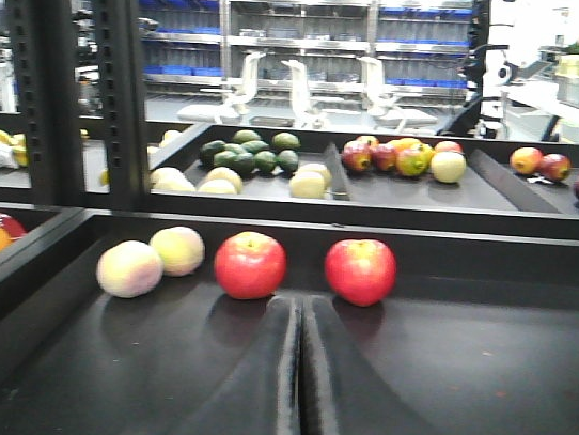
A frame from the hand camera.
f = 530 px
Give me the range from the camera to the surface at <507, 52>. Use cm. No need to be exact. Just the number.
214
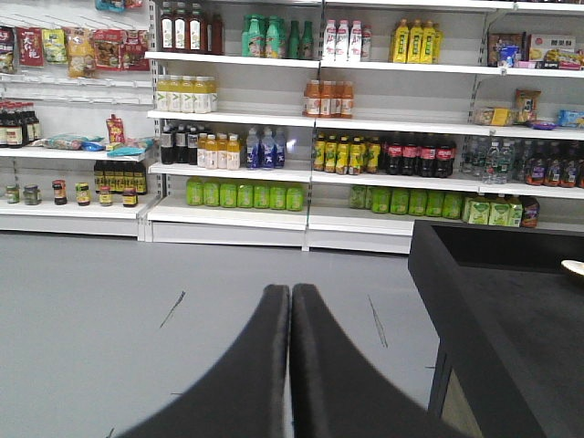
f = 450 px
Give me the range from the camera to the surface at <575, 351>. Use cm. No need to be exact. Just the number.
59
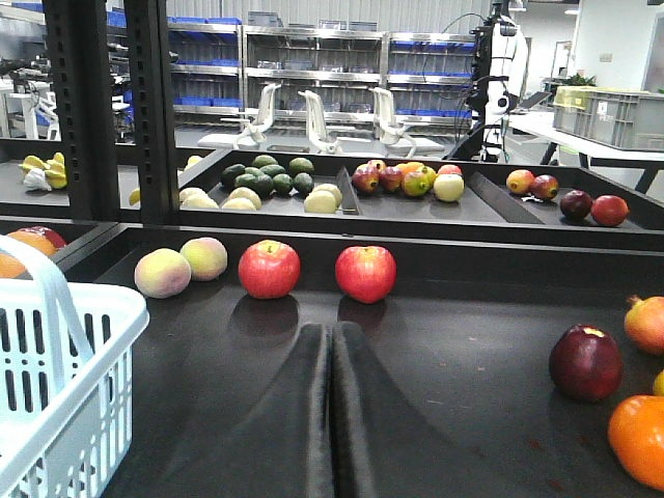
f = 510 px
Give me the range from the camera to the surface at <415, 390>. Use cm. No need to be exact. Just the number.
61
